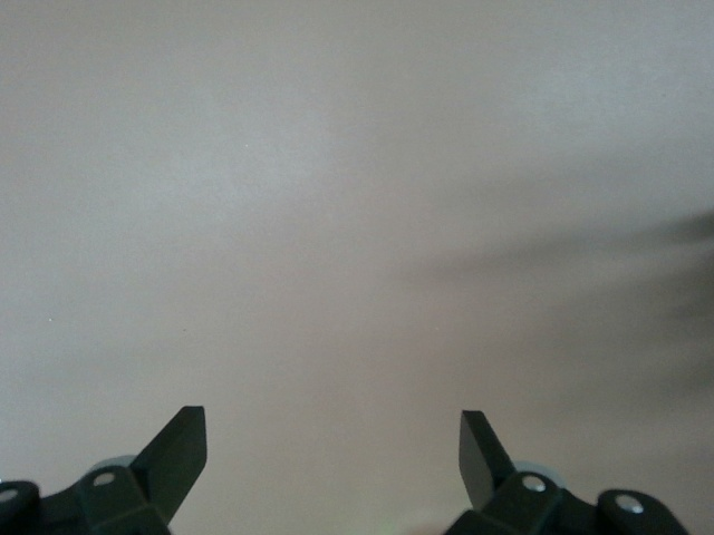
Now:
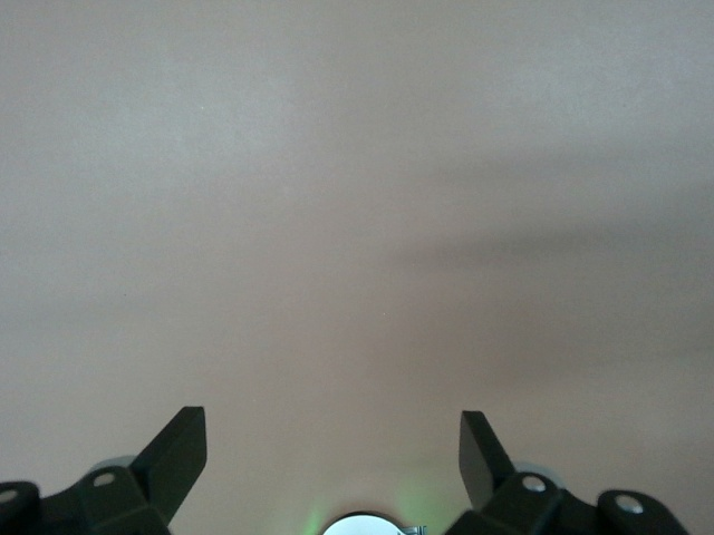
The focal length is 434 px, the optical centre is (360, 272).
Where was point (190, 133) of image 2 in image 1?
[237, 170]
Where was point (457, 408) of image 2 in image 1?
[522, 420]
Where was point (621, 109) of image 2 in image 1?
[660, 98]
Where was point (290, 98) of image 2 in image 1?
[328, 127]
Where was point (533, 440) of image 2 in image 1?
[607, 450]
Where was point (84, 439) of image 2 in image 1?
hidden
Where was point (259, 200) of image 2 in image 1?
[306, 227]
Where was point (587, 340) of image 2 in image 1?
[653, 338]
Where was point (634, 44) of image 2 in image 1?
[665, 32]
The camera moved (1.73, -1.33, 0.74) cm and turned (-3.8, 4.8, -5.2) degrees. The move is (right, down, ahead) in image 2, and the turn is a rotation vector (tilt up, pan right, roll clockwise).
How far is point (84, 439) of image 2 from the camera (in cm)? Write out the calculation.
In image 1: hidden, so can't triangulate
Depth by eye ~ 64.0 cm
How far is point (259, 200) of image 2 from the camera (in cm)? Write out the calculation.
In image 1: (306, 227)
Lens distortion: small
Without the rotation = (306, 227) rotated by (3.8, -4.8, 5.2) degrees = (274, 190)
Parallax in x = 274 - 259 = 15 px
Pixels from centre = 274 - 360 = -86 px
Depth = (focal length * move right - pixels from centre * move ahead) / parallax = (434 * 1.73 - (-86) * 0.74) / 15 = (750.82 - (-63.64)) / 15 = 814.46 / 15 = 54.3 cm
